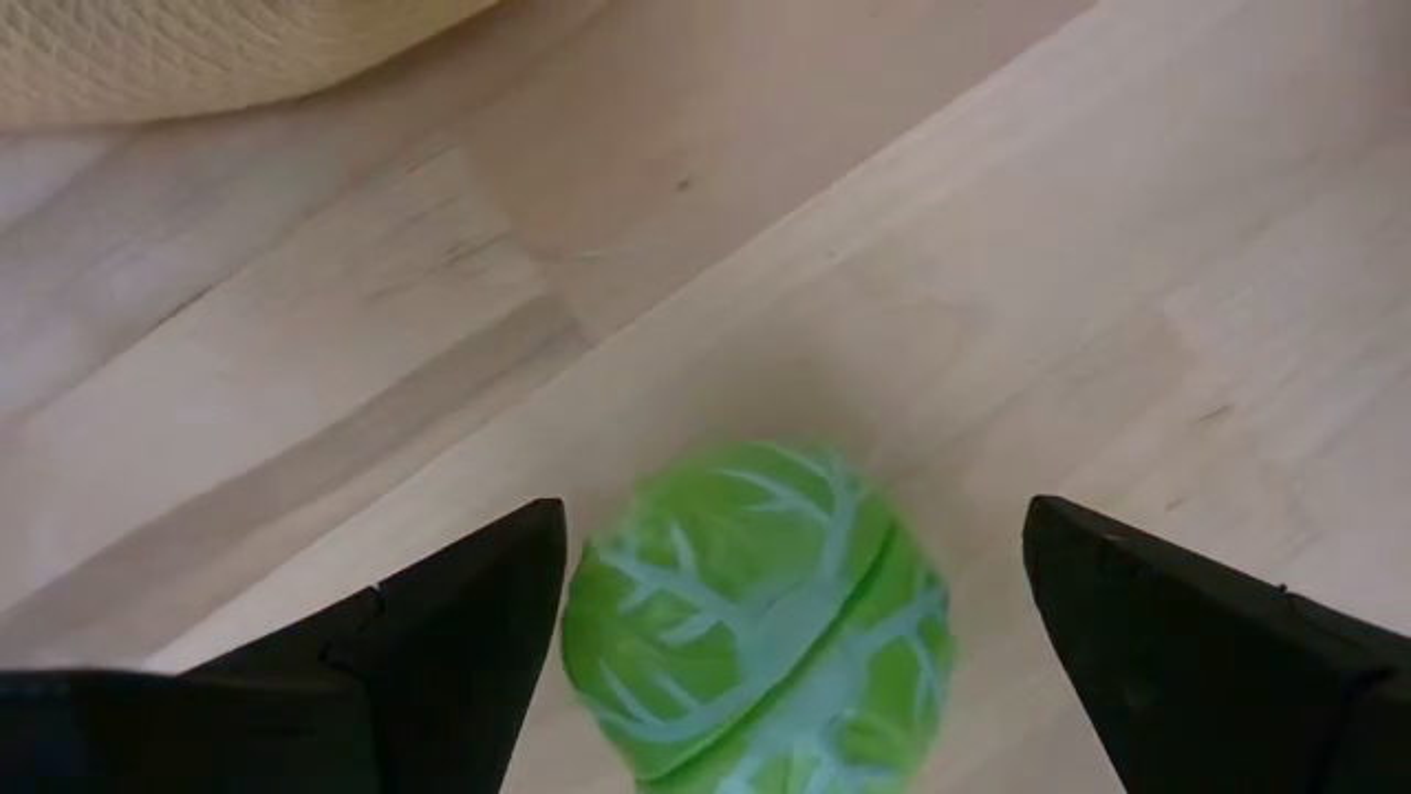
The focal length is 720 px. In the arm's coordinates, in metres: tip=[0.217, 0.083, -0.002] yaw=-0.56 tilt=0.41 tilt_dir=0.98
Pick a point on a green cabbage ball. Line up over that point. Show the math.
Green cabbage ball: pixel (761, 647)
Where the gripper would land: (778, 529)
Gap right in the picture ≈ -0.004 m
Gap up in the picture ≈ -0.010 m
Picture right, in the arm's axes = (cos(yaw), sin(yaw)) = (cos(-0.56), sin(-0.56)) = (0.847, -0.531)
Picture up, in the arm's axes = (-sin(yaw), cos(yaw)) = (0.531, 0.847)
Move = gap right * picture right + gap up * picture up = -0.004 * (0.847, -0.531) + (-0.010) * (0.531, 0.847) = (-0.009, -0.006) m
Target = tip + move = (0.217, 0.083) + (-0.009, -0.006) = (0.208, 0.077) m
Distance to move = sqrt((-0.009)^2 + (-0.006)^2) = 0.011 m
Lined up before the move (within 0.02 m)? 0.011 < 0.02, so yes
